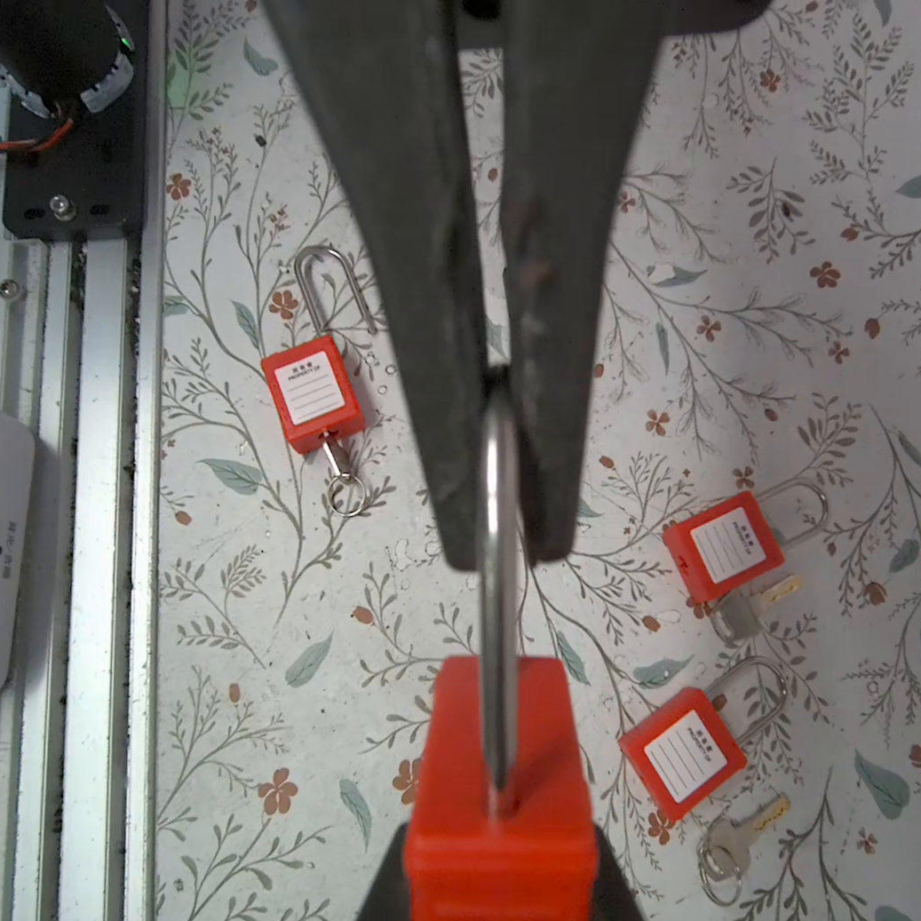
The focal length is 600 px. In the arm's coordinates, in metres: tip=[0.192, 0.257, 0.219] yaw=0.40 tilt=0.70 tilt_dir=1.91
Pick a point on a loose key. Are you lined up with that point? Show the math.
Loose key: at (731, 845)
Where the gripper would land if it went straight down: (495, 856)
Gap right in the image ≈ 0.123 m
Gap up in the image ≈ -0.053 m
Image right, in the arm's axes = (cos(yaw), sin(yaw)) = (cos(0.40), sin(0.40)) = (0.921, 0.389)
Image up, in the arm's axes = (-sin(yaw), cos(yaw)) = (-0.389, 0.921)
Move = gap right * image right + gap up * image up = 0.123 * (0.921, 0.389) + (-0.053) * (-0.389, 0.921) = (0.134, -0.001) m
Goal = tip + move = (0.192, 0.257) + (0.134, -0.001) = (0.326, 0.256) m
Distance to move = sqrt(0.134^2 + (-0.001)^2) = 0.134 m
Lined up (within 0.02 m)? 0.134 >= 0.02, so no
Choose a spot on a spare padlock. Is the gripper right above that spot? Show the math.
Spare padlock: at (682, 751)
Where the gripper would land if it went straight down: (495, 856)
Gap right in the image ≈ 0.096 m
Gap up in the image ≈ -0.010 m, ignoring height (the point only appears above the landing spot because of the viewpoint)
Image right, in the arm's axes = (cos(yaw), sin(yaw)) = (cos(0.40), sin(0.40)) = (0.921, 0.389)
Image up, in the arm's axes = (-sin(yaw), cos(yaw)) = (-0.389, 0.921)
Move = gap right * image right + gap up * image up = 0.096 * (0.921, 0.389) + (-0.010) * (-0.389, 0.921) = (0.092, 0.028) m
Goal = tip + move = (0.192, 0.257) + (0.092, 0.028) = (0.284, 0.285) m
Distance to move = sqrt(0.092^2 + 0.028^2) = 0.096 m
Lined up (within 0.02 m)? 0.096 >= 0.02, so no
